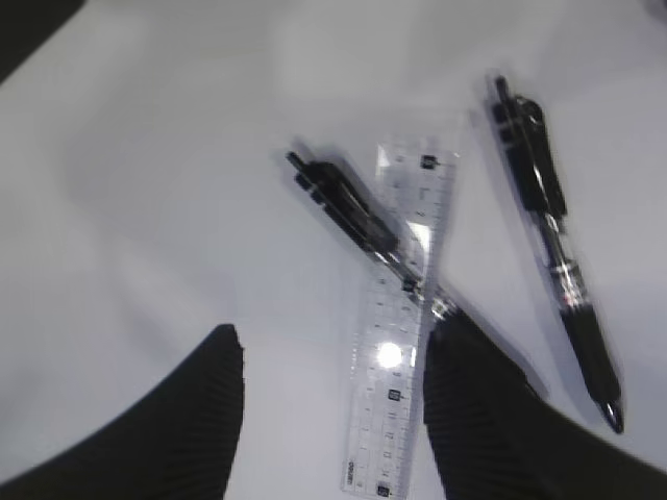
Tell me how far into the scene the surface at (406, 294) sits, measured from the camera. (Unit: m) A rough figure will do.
0.20 meters
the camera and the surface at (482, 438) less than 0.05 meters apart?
nope
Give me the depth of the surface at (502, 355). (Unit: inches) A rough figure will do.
8 inches
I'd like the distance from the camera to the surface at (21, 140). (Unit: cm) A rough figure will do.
24 centimeters
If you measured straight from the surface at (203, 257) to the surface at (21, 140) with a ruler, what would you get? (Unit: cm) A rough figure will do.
10 centimeters
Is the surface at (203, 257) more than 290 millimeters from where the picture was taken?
nope
